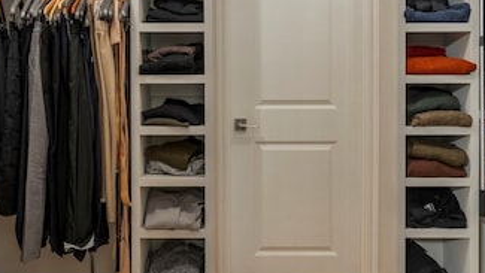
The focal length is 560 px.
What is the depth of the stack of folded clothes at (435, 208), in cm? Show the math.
Opposite edges: (405, 214), (465, 214)
Physical size ≈ 27.4 cm
Apparent size = 465 − 405 = 60 px
Depth = focal length × physical size ÷ apparent size = 560 × 27.4 ÷ 60 = 255.7 cm
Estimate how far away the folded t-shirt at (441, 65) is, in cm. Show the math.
Opposite edges: (405, 65), (476, 66)
Physical size ≈ 31.7 cm
Apparent size = √((476 − 405)² + (66 − 65)²) = 71 px
Depth = focal length × physical size ÷ apparent size = 560 × 31.7 ÷ 71 = 250.0 cm
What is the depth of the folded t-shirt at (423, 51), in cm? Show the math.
Opposite edges: (405, 51), (446, 51)
Physical size ≈ 18.9 cm
Apparent size = 446 − 405 = 41 px
Depth = focal length × physical size ÷ apparent size = 560 × 18.9 ÷ 41 = 258.1 cm
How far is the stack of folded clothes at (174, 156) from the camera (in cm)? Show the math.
Opposite edges: (144, 156), (204, 156)
Physical size ≈ 27.3 cm
Apparent size = 204 − 144 = 60 px
Depth = focal length × physical size ÷ apparent size = 560 × 27.3 ÷ 60 = 254.8 cm
